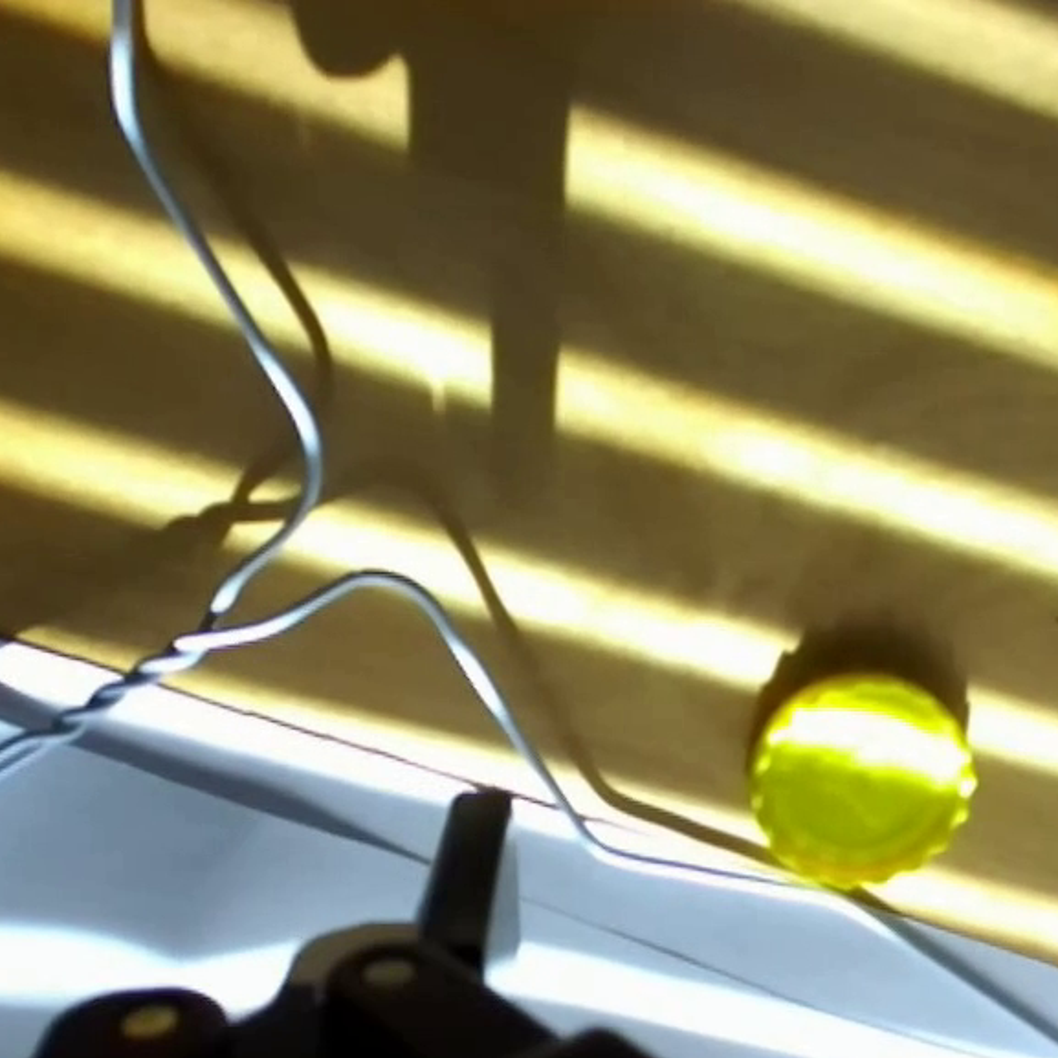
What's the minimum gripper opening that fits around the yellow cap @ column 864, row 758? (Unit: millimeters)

Approximately 31mm.

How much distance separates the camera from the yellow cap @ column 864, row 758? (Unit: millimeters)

I'd estimate 187mm.

